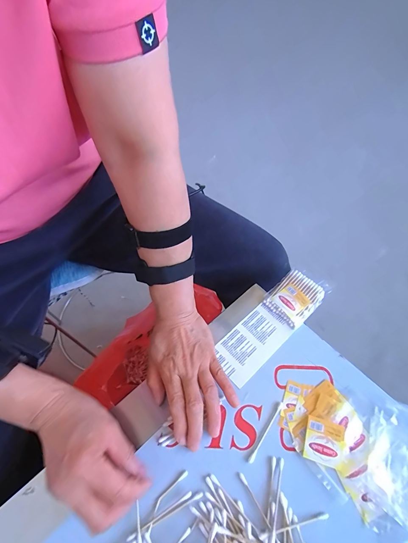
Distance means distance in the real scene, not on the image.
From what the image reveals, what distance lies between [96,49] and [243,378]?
348 millimetres

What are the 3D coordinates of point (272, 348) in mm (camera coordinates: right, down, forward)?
(91, 102, 369)

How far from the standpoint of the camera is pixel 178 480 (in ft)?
0.966

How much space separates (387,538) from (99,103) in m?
0.466

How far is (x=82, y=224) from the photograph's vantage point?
1.373ft

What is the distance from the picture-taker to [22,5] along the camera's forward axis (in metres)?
0.163

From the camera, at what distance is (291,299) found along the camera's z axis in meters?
0.388

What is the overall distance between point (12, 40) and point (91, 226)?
26.3 centimetres

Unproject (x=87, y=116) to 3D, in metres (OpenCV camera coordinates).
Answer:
(-0.101, -0.135, 0.241)

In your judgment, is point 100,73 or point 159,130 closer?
point 100,73

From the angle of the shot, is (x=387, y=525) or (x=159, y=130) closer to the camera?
(x=159, y=130)

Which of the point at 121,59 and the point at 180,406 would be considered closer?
the point at 121,59

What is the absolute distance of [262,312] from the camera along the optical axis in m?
0.393

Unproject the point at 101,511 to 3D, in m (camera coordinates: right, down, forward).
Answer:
(-0.088, 0.204, 0.237)

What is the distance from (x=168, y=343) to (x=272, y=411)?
0.146 metres

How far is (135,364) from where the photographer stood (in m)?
0.793

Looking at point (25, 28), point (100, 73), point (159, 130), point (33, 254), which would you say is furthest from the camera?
point (33, 254)

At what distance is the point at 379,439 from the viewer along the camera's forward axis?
30.5 cm

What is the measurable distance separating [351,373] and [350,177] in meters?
1.423

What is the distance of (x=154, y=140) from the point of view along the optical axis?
239mm

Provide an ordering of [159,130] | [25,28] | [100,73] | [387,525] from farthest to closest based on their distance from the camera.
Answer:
[387,525], [159,130], [100,73], [25,28]

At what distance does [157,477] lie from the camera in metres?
0.297

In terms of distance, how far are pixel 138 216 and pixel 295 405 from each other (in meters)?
0.281
